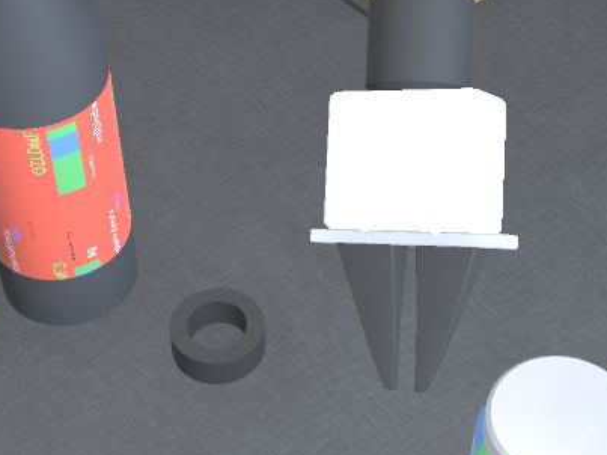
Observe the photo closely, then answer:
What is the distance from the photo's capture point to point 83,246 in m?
0.677

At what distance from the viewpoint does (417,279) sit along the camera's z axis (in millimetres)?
559

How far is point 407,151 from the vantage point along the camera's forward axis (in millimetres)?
550

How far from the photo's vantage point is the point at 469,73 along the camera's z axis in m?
0.560

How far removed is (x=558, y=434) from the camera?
0.532 m

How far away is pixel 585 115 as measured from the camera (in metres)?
0.834

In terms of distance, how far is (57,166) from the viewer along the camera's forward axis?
0.630m

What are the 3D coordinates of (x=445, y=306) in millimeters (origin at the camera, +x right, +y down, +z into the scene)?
(61, 34, 553)

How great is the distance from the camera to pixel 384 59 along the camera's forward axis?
0.553 m

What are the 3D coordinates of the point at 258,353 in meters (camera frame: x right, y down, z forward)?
(-0.024, 0.067, 0.694)

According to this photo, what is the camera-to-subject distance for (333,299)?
2.402 ft
